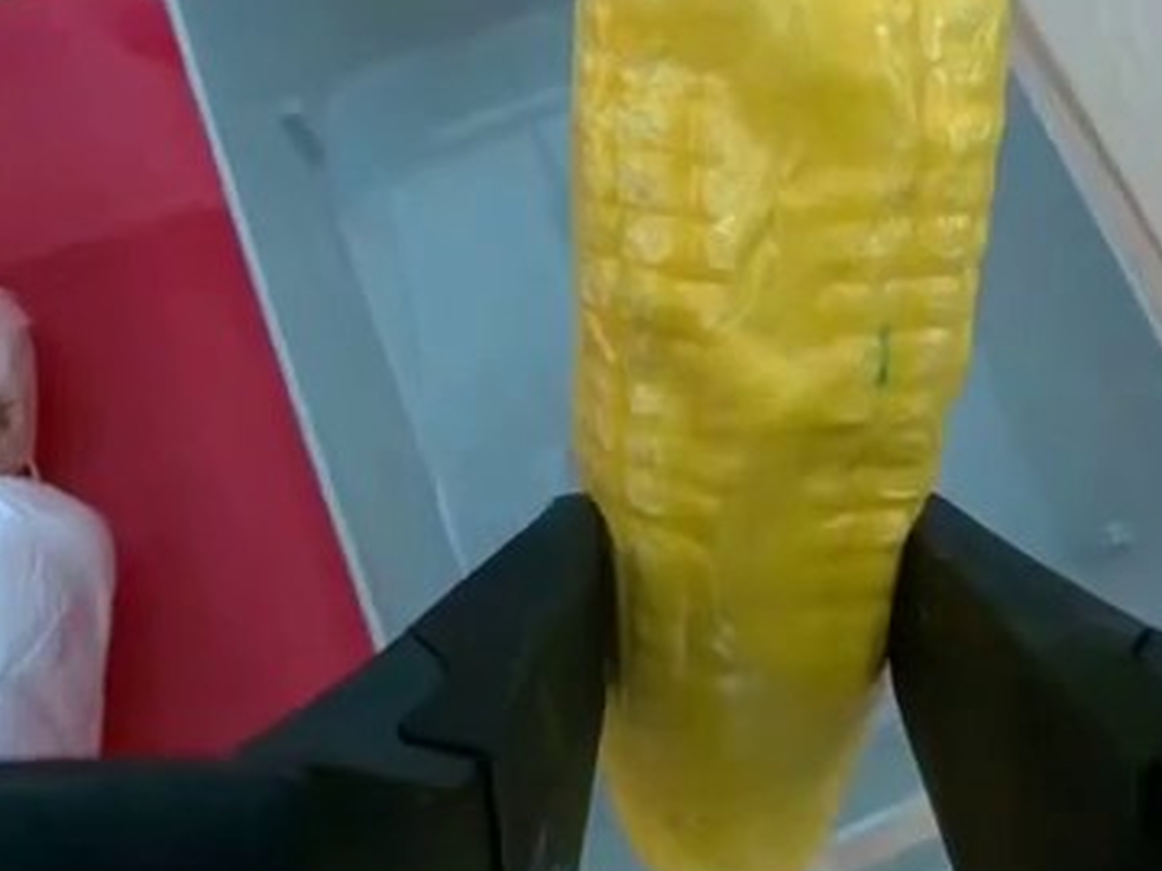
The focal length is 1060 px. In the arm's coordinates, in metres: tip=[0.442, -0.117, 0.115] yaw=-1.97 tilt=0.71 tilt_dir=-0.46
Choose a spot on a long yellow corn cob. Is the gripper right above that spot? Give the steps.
Long yellow corn cob: at (791, 231)
Spot straight below the gripper: (746, 546)
Gap right in the picture ~ -0.001 m
Gap up in the picture ~ 0.019 m
Picture right, in the arm's axes = (cos(yaw), sin(yaw)) = (cos(-1.97), sin(-1.97)) = (-0.389, -0.921)
Picture up, in the arm's axes = (-sin(yaw), cos(yaw)) = (0.921, -0.389)
Move = gap right * picture right + gap up * picture up = -0.001 * (-0.389, -0.921) + 0.019 * (0.921, -0.389) = (0.018, -0.006) m
Goal = tip + move = (0.442, -0.117) + (0.018, -0.006) = (0.460, -0.123) m
Length of the move = sqrt(0.018**2 + (-0.006)**2) = 0.019 m
Lined up (within 0.02 m)? 0.019 < 0.02, so yes
